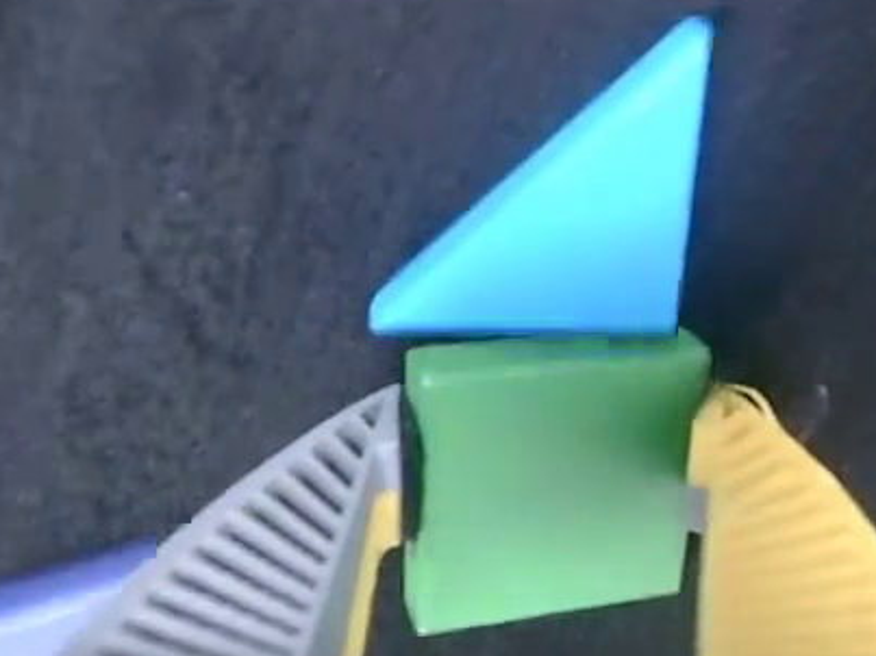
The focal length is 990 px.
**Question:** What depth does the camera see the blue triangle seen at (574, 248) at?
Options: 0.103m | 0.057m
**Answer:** 0.103m

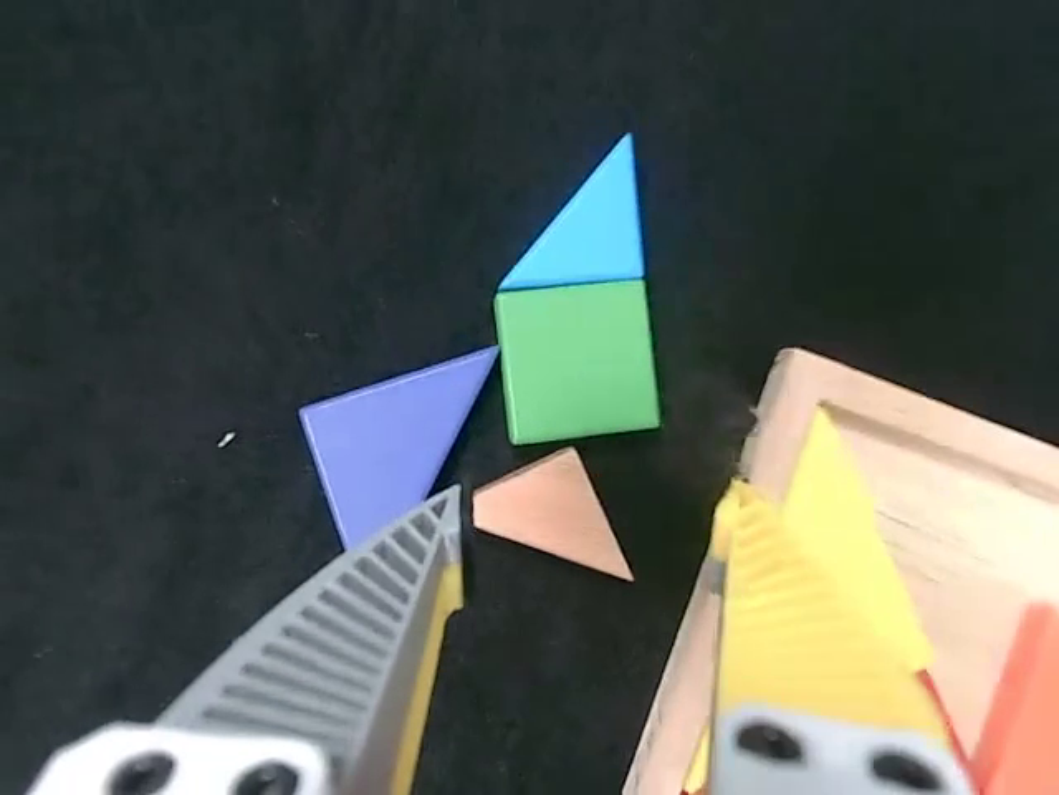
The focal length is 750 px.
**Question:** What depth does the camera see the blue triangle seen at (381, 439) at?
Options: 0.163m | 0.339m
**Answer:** 0.163m

